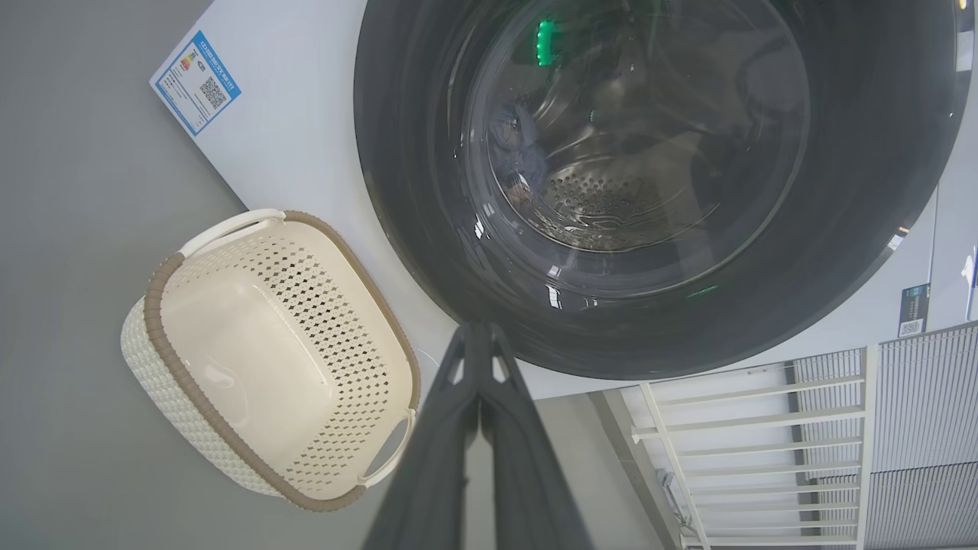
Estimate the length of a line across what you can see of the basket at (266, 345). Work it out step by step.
Actual span ≈ 28.9 cm
Edges: (189, 242), (371, 485)
Span in pixels = √((371 − 189)² + (485 − 242)²) = 304 px
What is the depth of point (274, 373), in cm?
48.1
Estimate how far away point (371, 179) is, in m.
0.367
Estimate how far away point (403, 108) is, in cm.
32.4
